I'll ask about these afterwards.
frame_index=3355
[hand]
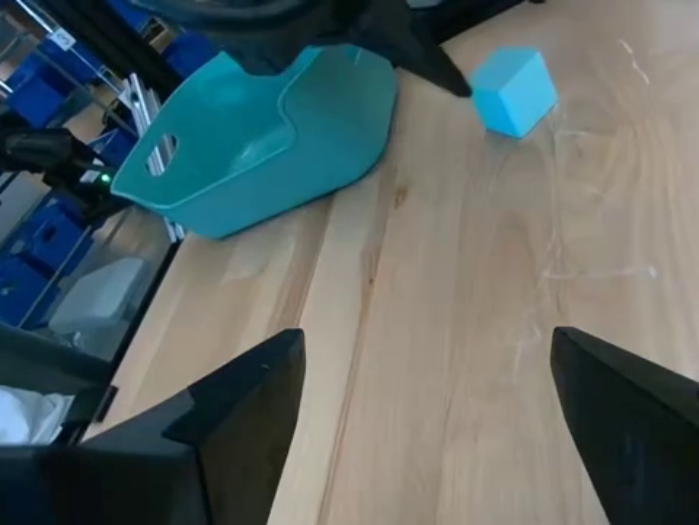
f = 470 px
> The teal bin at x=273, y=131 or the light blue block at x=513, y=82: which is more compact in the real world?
The light blue block.
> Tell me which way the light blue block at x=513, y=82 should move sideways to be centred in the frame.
Left.
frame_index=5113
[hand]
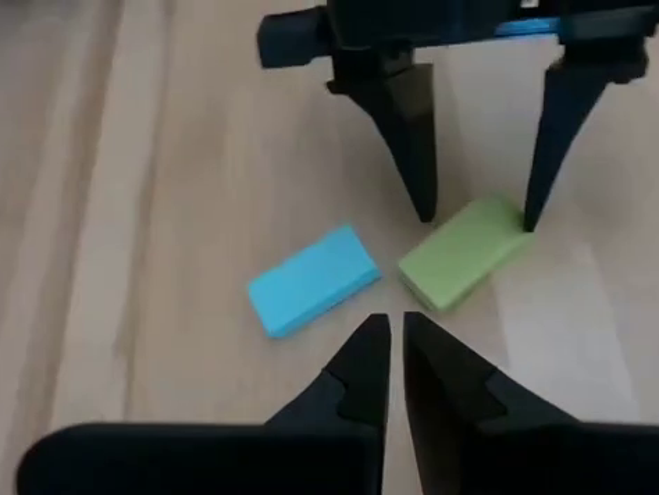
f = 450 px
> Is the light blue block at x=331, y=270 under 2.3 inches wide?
Yes.
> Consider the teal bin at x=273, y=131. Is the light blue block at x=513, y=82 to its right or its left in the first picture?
Right.
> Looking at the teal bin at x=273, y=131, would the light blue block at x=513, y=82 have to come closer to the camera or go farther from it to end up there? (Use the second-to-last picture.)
Farther.
